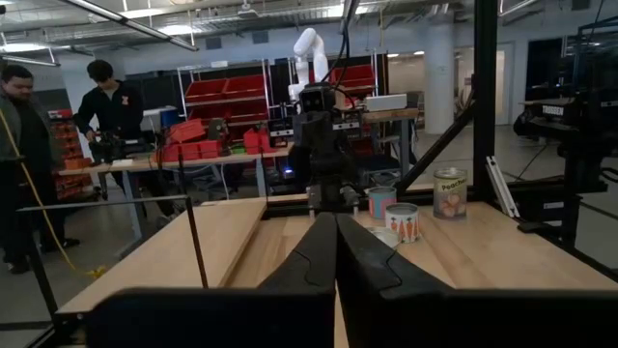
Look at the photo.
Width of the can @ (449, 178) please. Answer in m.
Around 0.066 metres.

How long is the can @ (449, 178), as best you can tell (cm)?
Around 11.0 centimetres.

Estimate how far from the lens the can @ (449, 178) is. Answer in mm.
Around 646 millimetres.

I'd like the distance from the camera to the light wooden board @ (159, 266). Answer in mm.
Around 487 millimetres.

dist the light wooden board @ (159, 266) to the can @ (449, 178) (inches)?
Around 22.2 inches.

